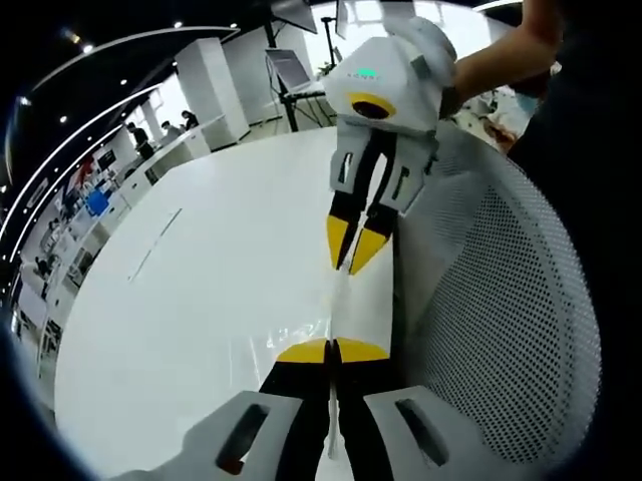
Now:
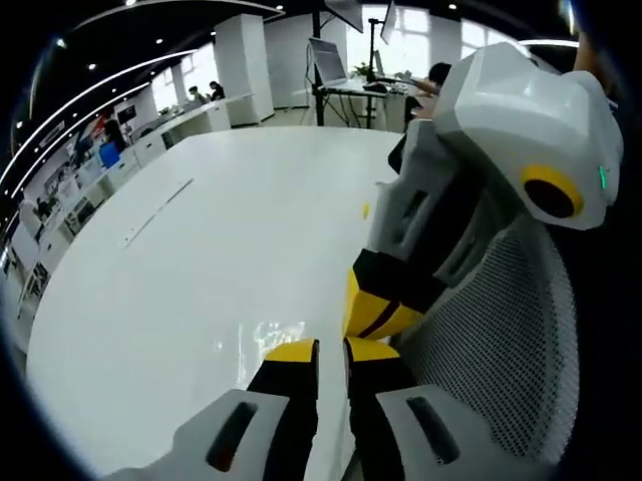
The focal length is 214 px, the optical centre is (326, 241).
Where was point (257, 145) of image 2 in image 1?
[237, 163]
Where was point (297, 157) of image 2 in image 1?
[277, 166]
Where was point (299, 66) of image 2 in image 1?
[264, 79]
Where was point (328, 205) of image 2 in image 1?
[314, 205]
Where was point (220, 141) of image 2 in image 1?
[202, 167]
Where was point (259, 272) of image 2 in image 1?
[259, 281]
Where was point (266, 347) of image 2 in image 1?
[279, 351]
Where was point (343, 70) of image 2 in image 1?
[306, 74]
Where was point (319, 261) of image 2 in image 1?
[314, 259]
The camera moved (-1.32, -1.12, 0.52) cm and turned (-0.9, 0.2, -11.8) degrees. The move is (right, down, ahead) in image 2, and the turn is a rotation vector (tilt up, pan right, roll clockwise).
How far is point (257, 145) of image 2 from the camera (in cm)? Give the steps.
In image 1: (237, 163)
Lens distortion: too large to triangulate
Depth by eye ≈ 64.9 cm
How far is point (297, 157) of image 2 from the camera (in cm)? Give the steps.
In image 1: (277, 166)
Lens distortion: small
Corrected for the turn = (277, 166) rotated by (0.9, -0.2, 11.8) degrees = (293, 154)
Parallax in x = 293 − 297 = -4 px, too small to triangulate
Depth by eye ≈ 54.2 cm
